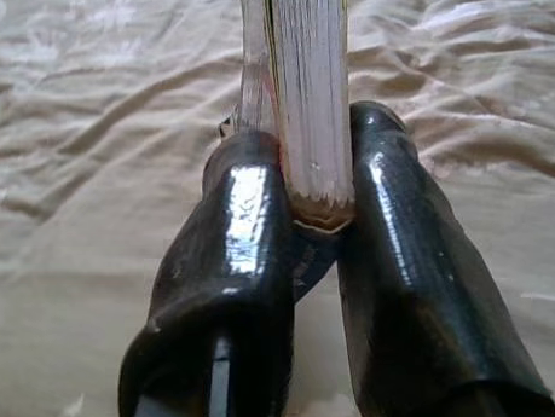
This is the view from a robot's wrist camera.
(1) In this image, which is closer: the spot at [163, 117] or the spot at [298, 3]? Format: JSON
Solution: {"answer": "spot at [298, 3]"}
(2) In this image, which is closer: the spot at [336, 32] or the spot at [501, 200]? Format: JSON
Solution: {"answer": "spot at [336, 32]"}
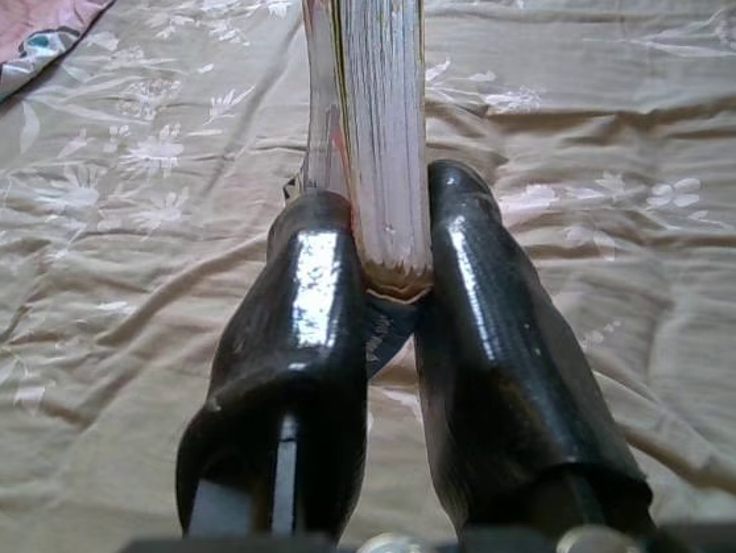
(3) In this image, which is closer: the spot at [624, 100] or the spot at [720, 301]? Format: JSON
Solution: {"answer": "spot at [720, 301]"}
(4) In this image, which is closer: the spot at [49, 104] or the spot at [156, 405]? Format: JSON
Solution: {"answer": "spot at [156, 405]"}
